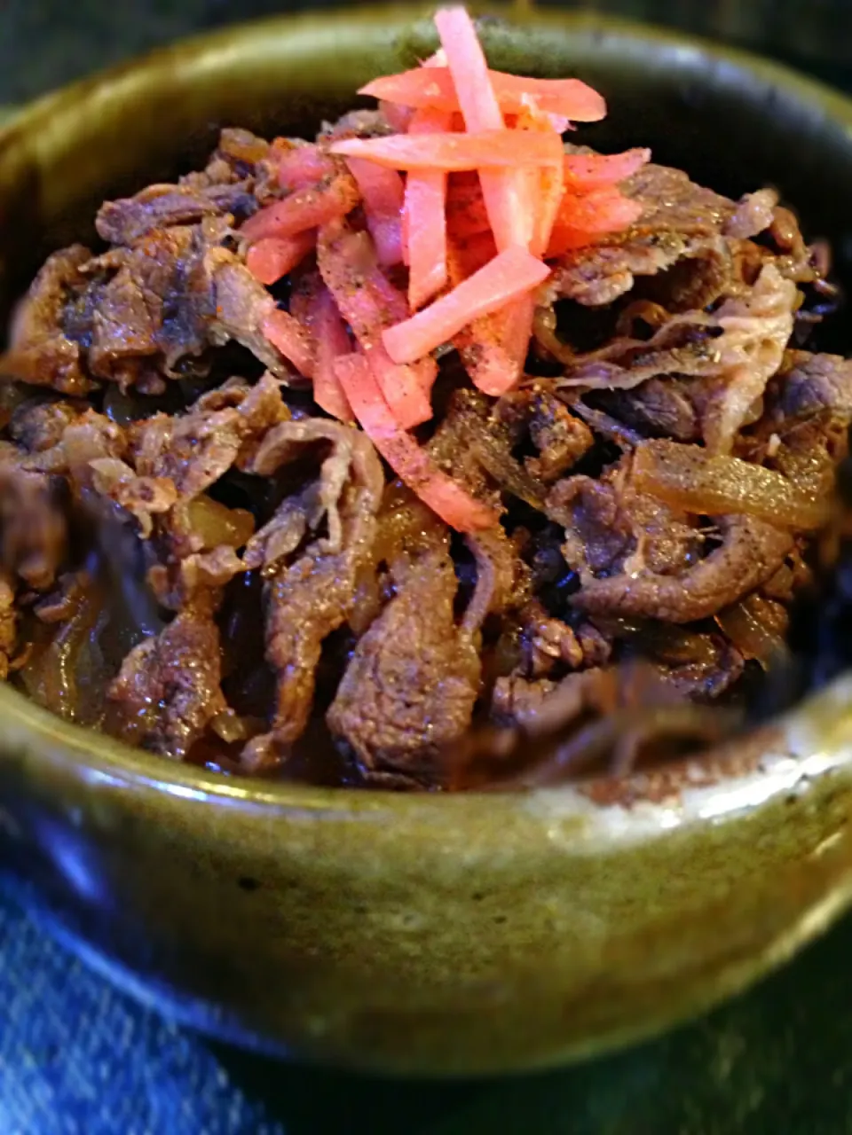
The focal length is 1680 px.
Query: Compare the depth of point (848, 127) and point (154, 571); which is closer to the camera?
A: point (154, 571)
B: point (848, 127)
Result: A: point (154, 571)
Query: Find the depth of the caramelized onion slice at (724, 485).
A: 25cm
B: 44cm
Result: A: 25cm
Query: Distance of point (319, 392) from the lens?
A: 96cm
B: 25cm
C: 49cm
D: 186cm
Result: B: 25cm
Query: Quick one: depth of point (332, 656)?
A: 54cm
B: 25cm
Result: B: 25cm
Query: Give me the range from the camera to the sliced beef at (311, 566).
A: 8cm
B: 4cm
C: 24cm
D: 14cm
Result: C: 24cm
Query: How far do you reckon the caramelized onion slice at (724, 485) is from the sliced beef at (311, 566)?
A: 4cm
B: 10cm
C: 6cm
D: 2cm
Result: C: 6cm
